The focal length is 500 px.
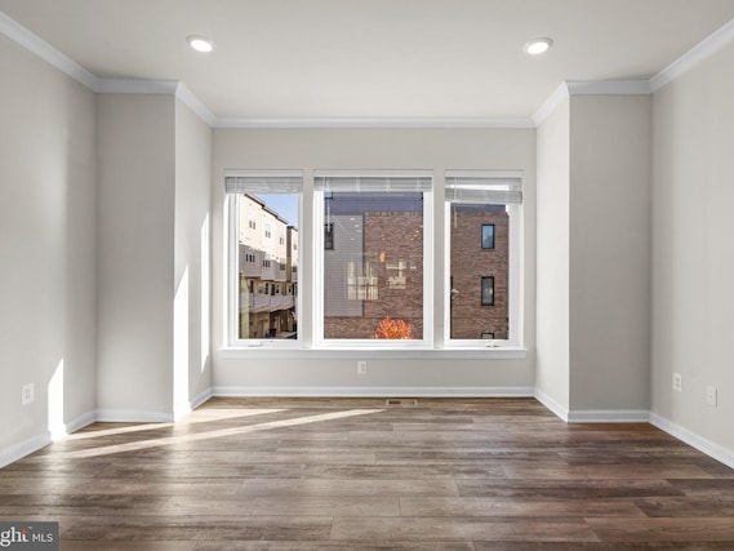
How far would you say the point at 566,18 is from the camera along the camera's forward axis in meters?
2.89

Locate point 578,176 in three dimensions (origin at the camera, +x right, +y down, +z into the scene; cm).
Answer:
(165, -78, 387)

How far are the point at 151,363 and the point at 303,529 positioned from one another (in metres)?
2.26

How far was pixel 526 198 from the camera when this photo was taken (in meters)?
4.71

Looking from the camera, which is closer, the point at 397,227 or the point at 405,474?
the point at 405,474

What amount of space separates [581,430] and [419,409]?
128 cm

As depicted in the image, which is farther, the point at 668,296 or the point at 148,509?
the point at 668,296

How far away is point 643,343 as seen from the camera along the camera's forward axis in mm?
3849

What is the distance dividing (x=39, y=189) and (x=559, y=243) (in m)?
3.83

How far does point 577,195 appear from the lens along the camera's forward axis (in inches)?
152

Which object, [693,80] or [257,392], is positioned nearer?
[693,80]

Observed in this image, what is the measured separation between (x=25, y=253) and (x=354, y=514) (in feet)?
8.48

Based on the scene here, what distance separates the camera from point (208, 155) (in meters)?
4.69

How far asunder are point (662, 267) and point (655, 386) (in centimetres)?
91

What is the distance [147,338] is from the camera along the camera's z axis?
13.0 feet

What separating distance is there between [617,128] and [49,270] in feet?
14.0

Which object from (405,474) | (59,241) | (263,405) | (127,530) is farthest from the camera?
(263,405)

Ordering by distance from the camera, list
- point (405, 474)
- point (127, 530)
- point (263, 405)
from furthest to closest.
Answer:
1. point (263, 405)
2. point (405, 474)
3. point (127, 530)

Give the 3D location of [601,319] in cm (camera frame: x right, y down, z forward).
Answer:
(184, 34, 387)

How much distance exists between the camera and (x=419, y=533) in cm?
220

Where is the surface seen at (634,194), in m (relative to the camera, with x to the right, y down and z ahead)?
(2.08, -0.63, 3.85)

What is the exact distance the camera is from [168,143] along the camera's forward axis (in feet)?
12.9

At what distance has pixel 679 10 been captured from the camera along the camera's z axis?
2.78m
